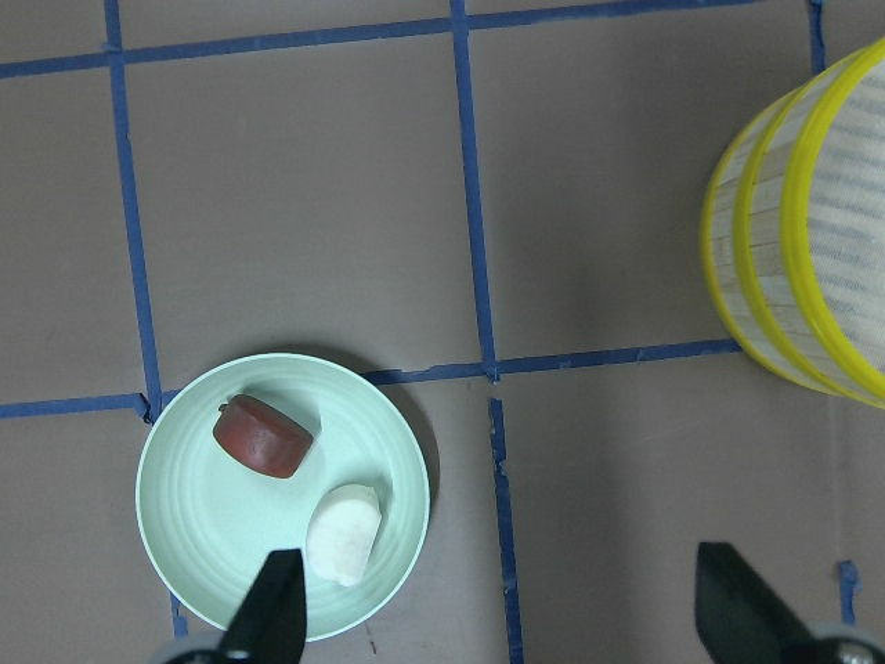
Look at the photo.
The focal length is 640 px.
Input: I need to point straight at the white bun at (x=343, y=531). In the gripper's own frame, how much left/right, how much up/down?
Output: 8.2 cm left, 10.1 cm down
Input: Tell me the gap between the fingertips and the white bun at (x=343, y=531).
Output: 28.1 cm
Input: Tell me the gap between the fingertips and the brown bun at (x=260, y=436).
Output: 28.8 cm
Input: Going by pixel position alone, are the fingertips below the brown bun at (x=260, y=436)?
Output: yes
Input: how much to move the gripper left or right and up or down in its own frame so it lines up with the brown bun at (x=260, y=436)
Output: 13.5 cm left, 3.7 cm down
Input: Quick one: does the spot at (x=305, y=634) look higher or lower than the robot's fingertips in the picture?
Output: lower
